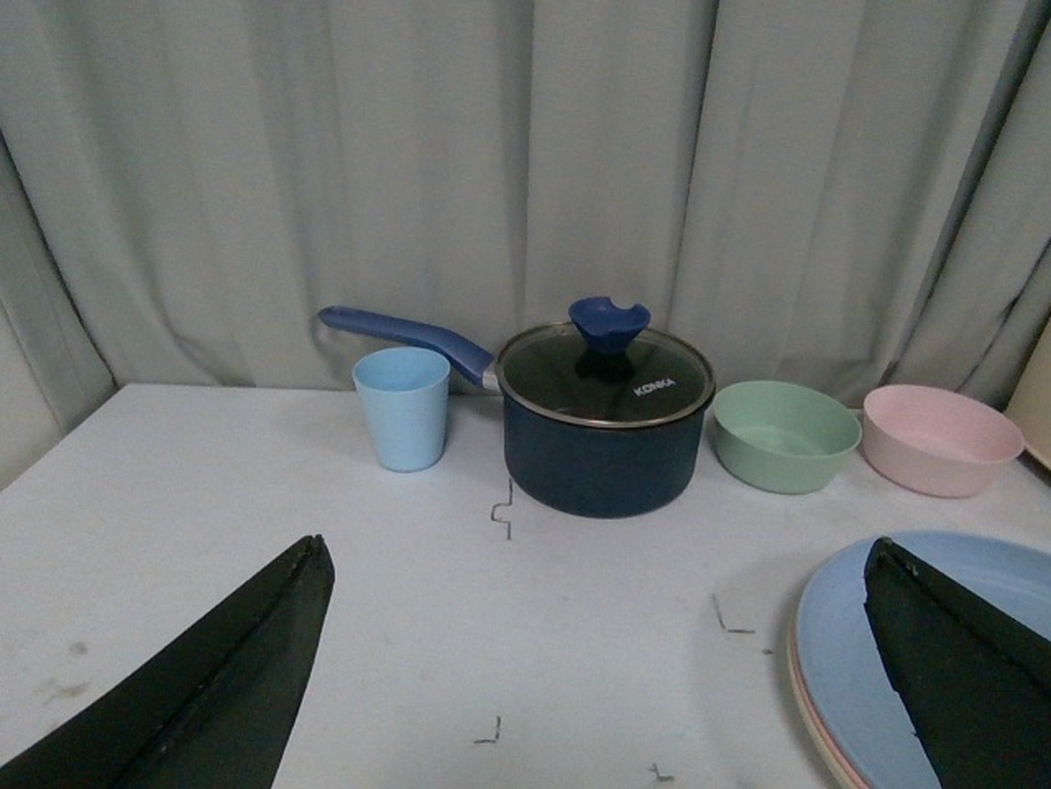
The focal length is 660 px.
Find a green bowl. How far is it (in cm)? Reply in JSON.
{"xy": [785, 436], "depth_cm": 59.3}
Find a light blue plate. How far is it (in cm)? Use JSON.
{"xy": [1023, 567], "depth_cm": 42.0}
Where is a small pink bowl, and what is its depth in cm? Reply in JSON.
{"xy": [976, 442], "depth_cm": 56.9}
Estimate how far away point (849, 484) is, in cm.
54.4
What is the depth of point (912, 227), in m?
0.529
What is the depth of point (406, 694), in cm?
36.6
